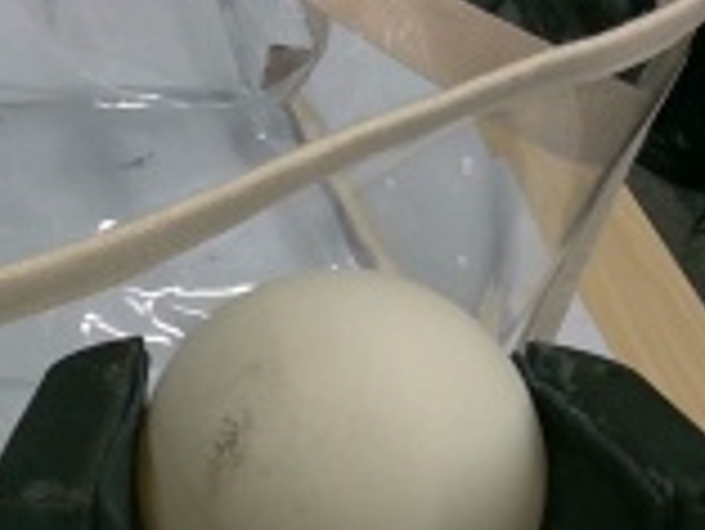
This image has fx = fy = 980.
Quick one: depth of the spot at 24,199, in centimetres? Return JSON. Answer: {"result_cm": 37.4}
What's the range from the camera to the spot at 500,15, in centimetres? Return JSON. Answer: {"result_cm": 30.5}
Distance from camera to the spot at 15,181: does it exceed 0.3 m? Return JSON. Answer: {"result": true}
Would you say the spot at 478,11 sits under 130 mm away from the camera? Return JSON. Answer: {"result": false}
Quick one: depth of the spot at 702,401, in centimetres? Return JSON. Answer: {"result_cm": 46.7}
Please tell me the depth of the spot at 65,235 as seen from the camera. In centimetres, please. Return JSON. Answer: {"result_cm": 37.1}
